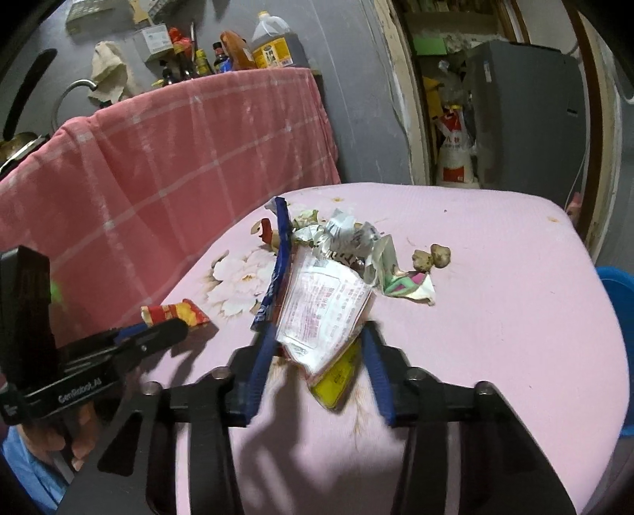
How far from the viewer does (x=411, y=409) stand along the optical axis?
0.06m

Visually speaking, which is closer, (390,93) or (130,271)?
(130,271)

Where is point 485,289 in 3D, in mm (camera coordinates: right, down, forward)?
(120, 18, 141)

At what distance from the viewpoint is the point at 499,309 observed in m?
0.12

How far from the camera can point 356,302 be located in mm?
105

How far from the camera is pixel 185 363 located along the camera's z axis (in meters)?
0.16

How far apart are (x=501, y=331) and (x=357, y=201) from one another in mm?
231

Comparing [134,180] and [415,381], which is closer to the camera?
[415,381]

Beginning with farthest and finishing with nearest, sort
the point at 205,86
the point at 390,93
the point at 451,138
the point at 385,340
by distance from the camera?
the point at 451,138, the point at 390,93, the point at 205,86, the point at 385,340

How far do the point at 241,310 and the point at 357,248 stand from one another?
104mm

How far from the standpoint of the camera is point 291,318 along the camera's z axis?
11.3 centimetres

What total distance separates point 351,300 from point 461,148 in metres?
1.59

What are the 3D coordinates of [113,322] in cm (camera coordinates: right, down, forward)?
(-24.2, 7.0, 21.2)

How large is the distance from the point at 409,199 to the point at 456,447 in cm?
26.7

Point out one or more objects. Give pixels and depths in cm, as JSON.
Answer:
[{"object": "pink cushion", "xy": [495, 316], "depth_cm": 12.1}, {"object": "red checked cloth", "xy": [178, 158], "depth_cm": 26.4}]

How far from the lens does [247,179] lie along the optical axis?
389 millimetres

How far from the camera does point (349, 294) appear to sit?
0.351 ft

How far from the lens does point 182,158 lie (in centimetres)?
27.0
